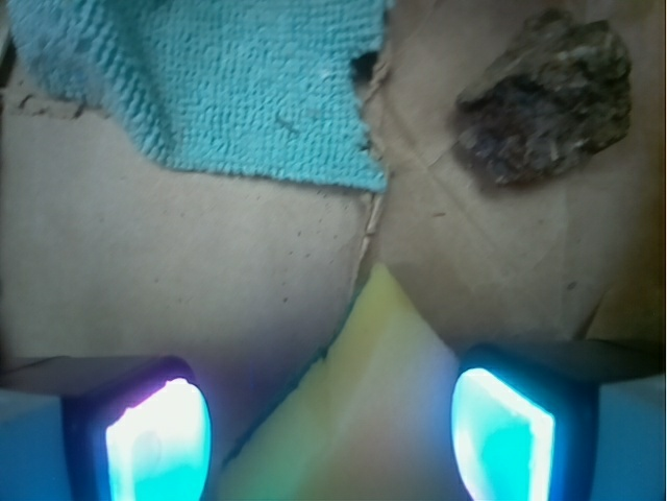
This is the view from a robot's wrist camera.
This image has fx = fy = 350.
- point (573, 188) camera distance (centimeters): 9
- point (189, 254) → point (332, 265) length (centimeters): 4
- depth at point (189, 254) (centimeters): 9
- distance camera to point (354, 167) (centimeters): 8
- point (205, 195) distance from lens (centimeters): 9
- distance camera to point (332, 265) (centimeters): 9
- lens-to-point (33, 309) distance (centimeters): 9
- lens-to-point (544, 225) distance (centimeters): 9
